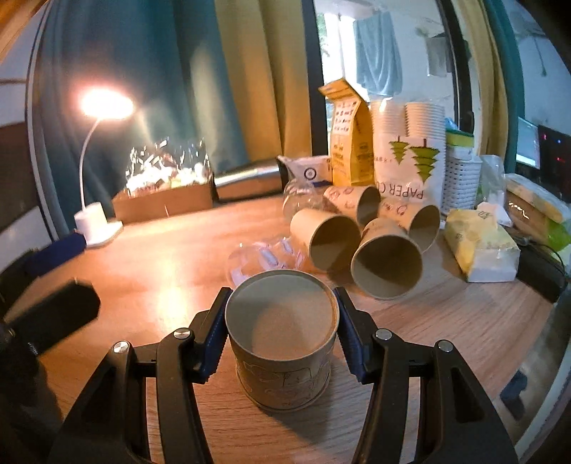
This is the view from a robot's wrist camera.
The 3D distance between pixel x=142, y=314 and pixel x=269, y=201 comes to 0.37 m.
The 3D distance between pixel x=251, y=310 and pixel x=185, y=103 comes to 0.60 m.
The 3D distance between pixel x=378, y=223 and pixel x=233, y=58 comes to 0.46 m.
From the lens, pixel x=388, y=93 is about 1.16 m away.
The distance between the lens and pixel x=142, y=314 is 0.21 m.
The distance from the camera to pixel x=378, y=223 is 0.24 m.
Pixel x=185, y=103 sits 0.48 m from the camera.
Of pixel x=233, y=58 and pixel x=251, y=310, the more remote from the camera is pixel x=233, y=58.
